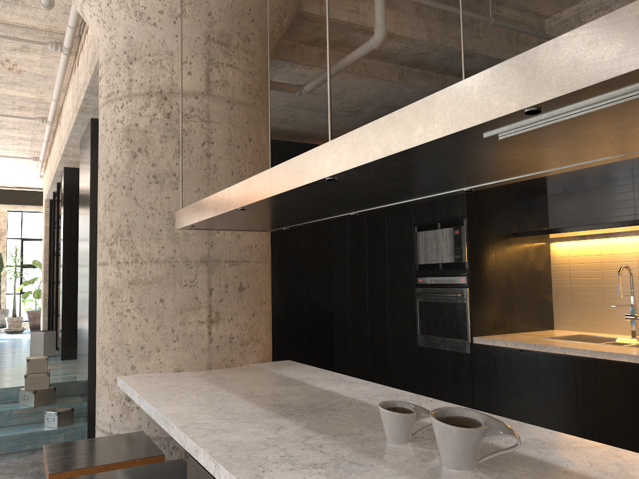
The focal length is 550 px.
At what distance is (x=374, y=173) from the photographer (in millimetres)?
1413

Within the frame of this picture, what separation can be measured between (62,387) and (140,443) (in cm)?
358

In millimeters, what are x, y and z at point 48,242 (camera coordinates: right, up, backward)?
(-4985, -63, -10199)

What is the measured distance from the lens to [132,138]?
3128mm

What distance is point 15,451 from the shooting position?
15.6ft

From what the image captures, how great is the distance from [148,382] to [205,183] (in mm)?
1118

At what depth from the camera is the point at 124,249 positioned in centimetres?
311

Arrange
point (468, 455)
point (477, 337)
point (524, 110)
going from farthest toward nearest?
point (477, 337)
point (468, 455)
point (524, 110)

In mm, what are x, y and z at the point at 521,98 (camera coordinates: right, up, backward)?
(324, 227, -887)

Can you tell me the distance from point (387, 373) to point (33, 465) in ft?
10.4

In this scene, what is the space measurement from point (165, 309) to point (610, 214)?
141 inches

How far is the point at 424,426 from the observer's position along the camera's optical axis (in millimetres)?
1669

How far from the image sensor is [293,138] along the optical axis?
6.71 meters

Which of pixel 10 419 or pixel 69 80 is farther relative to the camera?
pixel 69 80

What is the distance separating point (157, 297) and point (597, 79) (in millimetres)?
2648

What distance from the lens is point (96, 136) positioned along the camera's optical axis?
5283mm

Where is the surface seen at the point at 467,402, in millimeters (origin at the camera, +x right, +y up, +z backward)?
(1200, -1322, -4482)

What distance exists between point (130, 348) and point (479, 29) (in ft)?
12.4

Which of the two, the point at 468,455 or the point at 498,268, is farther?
the point at 498,268

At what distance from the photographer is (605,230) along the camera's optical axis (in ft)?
14.0

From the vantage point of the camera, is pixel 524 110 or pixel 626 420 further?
pixel 626 420

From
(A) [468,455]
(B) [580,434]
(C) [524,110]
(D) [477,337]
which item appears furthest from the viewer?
(D) [477,337]

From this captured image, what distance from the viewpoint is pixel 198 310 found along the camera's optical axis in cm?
305
